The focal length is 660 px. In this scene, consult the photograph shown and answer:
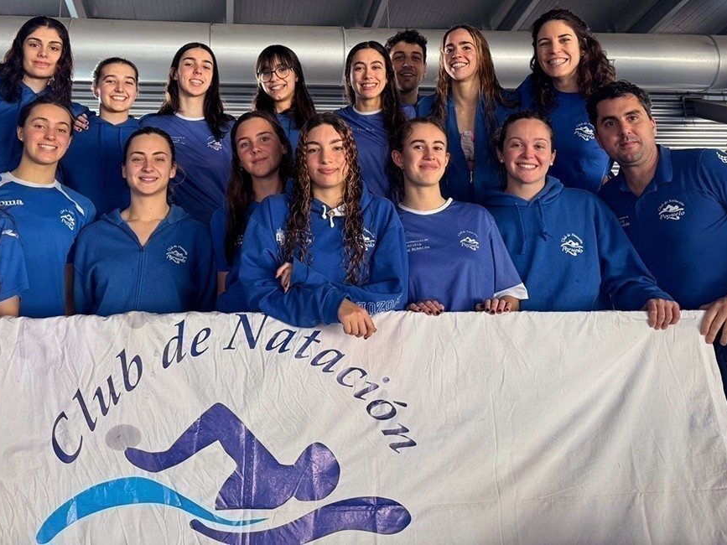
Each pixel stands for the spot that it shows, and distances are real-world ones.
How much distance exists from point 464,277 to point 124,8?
5.11 m

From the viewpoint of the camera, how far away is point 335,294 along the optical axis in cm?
226

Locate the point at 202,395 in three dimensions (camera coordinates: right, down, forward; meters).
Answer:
(-0.54, 0.41, 2.20)

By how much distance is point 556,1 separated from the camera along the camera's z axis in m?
6.66

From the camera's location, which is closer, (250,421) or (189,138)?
(250,421)

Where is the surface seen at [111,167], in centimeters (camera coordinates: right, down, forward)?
(-132, -55, 338)

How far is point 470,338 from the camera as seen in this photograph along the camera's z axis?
2358 millimetres

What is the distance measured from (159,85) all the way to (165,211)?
405 cm

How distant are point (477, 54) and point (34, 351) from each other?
2.54 m

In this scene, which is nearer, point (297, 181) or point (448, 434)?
point (448, 434)

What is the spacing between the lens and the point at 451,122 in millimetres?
3456

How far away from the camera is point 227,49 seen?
560 centimetres

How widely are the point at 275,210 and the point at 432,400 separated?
0.96 m

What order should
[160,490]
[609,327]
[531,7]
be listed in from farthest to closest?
[531,7]
[609,327]
[160,490]

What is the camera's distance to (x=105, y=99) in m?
3.45

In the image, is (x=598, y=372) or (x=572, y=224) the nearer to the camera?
(x=598, y=372)

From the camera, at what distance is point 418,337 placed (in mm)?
2339

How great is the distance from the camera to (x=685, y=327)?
249 centimetres

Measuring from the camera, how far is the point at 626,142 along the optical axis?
2930 mm

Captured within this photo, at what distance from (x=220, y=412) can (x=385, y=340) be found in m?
0.61

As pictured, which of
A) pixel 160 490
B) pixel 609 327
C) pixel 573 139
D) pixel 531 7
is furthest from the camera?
pixel 531 7

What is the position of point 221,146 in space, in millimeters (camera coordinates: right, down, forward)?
(-768, -683, 3547)

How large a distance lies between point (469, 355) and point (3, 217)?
1.90 m
